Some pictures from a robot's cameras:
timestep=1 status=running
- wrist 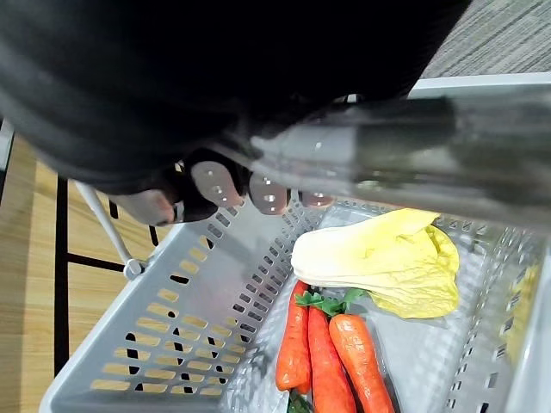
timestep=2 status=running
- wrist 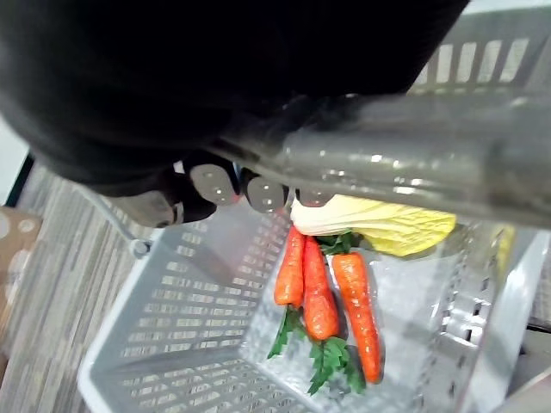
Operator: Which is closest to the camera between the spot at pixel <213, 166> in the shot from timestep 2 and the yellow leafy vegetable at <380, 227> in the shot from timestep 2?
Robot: spot at pixel <213, 166> in the shot from timestep 2
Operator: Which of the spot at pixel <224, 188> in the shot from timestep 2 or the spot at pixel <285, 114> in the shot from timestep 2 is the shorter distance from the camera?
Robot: spot at pixel <285, 114> in the shot from timestep 2
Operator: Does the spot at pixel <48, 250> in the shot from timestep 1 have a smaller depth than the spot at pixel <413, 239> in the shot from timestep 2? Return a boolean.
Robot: False
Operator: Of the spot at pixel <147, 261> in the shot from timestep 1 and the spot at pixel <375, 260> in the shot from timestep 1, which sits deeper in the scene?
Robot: spot at pixel <375, 260> in the shot from timestep 1
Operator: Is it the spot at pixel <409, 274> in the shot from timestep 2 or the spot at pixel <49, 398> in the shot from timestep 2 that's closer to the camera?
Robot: spot at pixel <409, 274> in the shot from timestep 2
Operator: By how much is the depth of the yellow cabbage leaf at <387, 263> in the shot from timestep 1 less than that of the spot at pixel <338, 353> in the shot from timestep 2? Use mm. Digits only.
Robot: 47
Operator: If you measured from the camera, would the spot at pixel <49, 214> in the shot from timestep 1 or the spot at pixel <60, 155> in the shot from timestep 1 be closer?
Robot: spot at pixel <60, 155> in the shot from timestep 1
